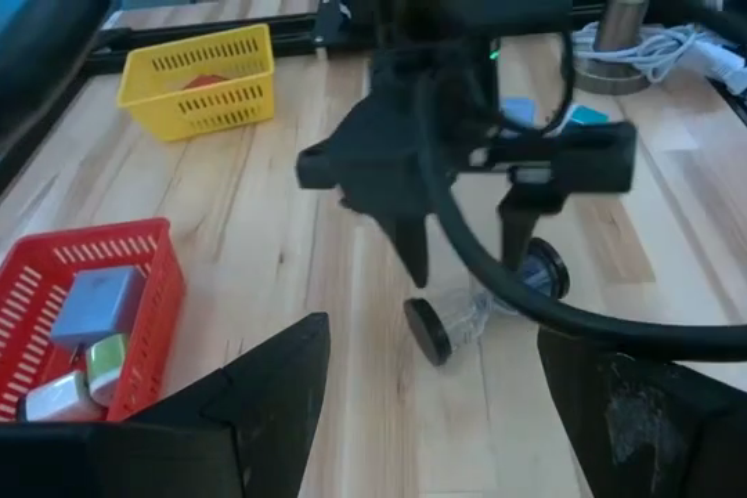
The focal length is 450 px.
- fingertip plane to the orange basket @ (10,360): 15.1 cm
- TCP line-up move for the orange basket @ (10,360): left by 26.5 cm; down by 10.9 cm
